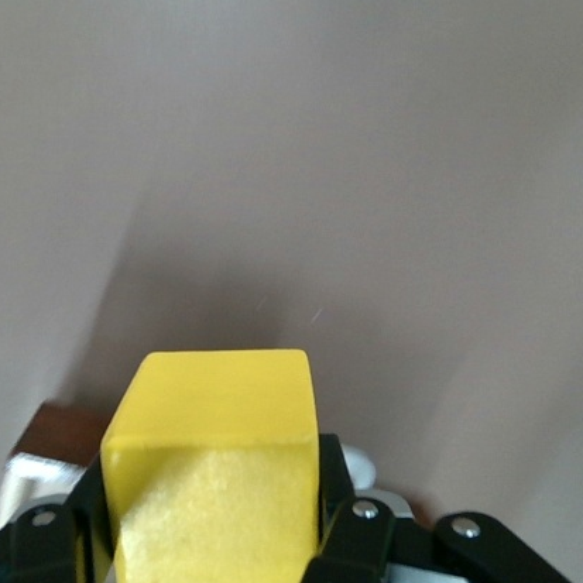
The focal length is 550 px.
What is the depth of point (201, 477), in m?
0.121
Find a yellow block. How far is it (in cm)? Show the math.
Pixel: (208, 446)
Endpoints: (103, 474), (316, 474)
Apparent size = 316 - 103 = 213 px
Physical size ~ 4.8 cm
Distance from the camera = focal length * physical size / apparent size = 550 * 4.8 / 213 = 12.4 cm
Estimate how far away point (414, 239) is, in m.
0.514
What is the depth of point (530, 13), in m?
0.475
